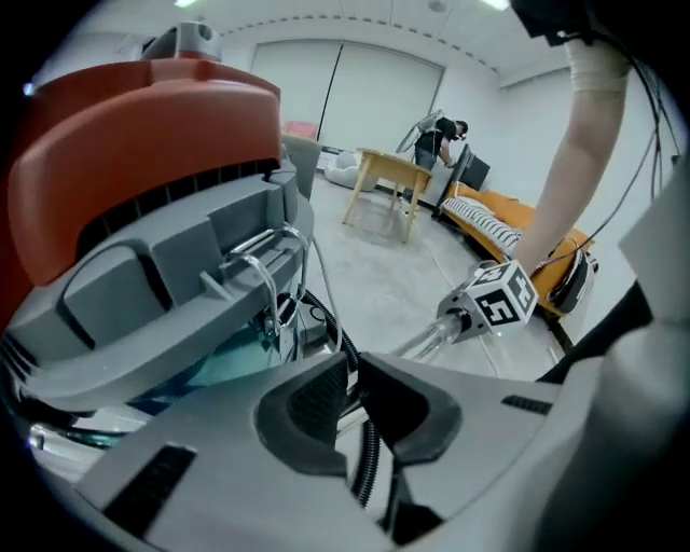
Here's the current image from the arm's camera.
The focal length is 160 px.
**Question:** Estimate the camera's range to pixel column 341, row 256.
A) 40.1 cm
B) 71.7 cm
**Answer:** B

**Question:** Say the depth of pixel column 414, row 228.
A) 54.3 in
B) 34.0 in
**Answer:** A

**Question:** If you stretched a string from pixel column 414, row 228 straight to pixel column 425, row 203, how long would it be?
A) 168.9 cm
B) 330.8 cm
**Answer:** A

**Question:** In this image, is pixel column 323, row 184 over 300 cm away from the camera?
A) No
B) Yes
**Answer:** A

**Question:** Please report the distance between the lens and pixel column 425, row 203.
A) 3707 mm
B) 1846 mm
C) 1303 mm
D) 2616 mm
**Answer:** D

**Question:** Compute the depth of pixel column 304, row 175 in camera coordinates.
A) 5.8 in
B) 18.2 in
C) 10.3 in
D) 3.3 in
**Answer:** C

